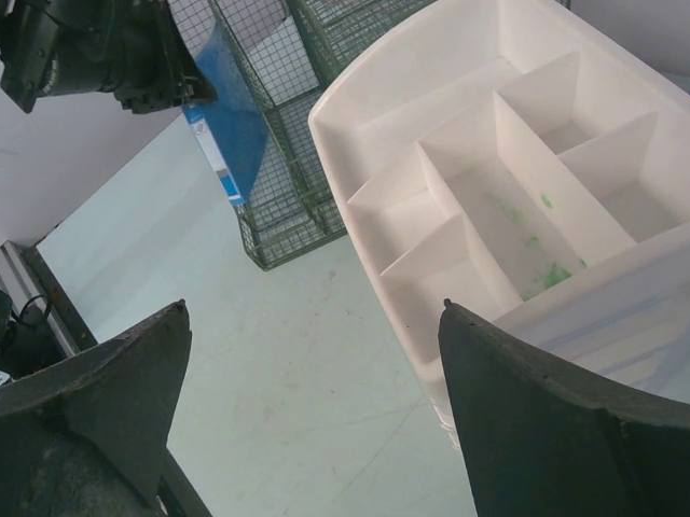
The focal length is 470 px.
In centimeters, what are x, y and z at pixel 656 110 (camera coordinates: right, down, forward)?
(14.8, -7.1, 22.9)

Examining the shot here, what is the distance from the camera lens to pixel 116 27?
1.120ft

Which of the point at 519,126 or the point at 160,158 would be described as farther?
the point at 160,158

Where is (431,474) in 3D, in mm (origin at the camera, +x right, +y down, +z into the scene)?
(75, 190, 410)

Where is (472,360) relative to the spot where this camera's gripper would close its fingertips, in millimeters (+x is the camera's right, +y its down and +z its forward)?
(42, 9, -31)

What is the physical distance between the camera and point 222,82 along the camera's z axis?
54.0 cm

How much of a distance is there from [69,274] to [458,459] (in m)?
0.630

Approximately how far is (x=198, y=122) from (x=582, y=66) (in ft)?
1.144

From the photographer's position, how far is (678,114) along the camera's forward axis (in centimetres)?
21.9

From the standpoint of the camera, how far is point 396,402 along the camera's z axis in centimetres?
45.3

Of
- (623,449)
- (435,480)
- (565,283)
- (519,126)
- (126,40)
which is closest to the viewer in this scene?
(623,449)

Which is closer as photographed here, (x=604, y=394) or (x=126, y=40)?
(x=604, y=394)

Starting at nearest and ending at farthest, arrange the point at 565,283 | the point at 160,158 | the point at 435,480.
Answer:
the point at 565,283
the point at 435,480
the point at 160,158

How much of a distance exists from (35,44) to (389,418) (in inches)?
16.52

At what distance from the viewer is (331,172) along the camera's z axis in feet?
1.058

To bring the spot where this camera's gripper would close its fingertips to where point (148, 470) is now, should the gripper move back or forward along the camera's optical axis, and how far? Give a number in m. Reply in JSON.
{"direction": "back", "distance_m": 0.041}

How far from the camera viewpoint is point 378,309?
1.682ft

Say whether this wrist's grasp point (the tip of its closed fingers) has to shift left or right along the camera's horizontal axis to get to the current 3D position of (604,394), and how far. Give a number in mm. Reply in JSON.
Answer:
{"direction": "right", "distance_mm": 54}

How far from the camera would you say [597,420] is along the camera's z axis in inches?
2.67

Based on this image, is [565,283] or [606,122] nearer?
[565,283]

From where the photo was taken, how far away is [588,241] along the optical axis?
0.237m

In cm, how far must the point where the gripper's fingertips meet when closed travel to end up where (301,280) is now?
41.7

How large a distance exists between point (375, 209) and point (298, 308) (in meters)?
0.264

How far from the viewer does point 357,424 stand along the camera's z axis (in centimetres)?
45.2

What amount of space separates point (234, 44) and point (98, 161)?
414 millimetres

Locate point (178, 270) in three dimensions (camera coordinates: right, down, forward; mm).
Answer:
(-234, 17, 637)

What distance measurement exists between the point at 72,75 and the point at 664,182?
38.7 centimetres
